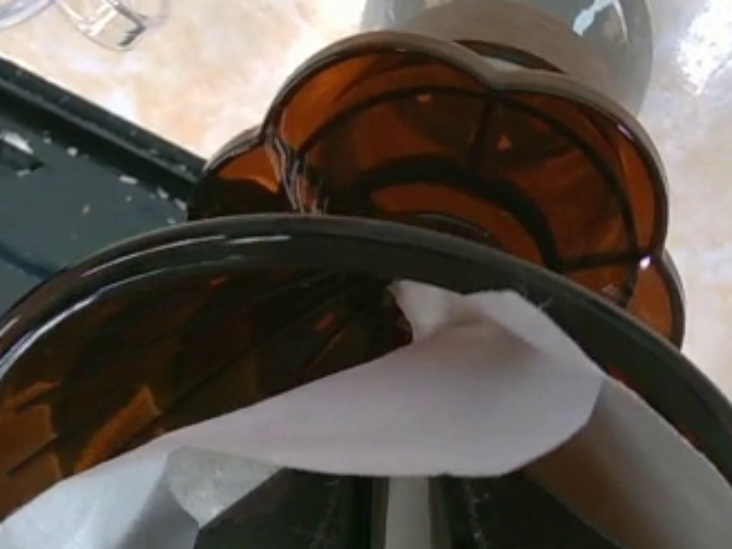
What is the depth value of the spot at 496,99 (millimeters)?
Approximately 146 mm
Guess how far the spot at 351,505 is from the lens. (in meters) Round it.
Approximately 0.09 m
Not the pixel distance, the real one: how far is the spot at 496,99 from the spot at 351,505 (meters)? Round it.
Approximately 0.08 m
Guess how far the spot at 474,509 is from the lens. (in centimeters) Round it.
Approximately 9 cm
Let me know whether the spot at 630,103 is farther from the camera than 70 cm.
No
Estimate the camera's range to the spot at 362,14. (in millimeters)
Approximately 282 mm
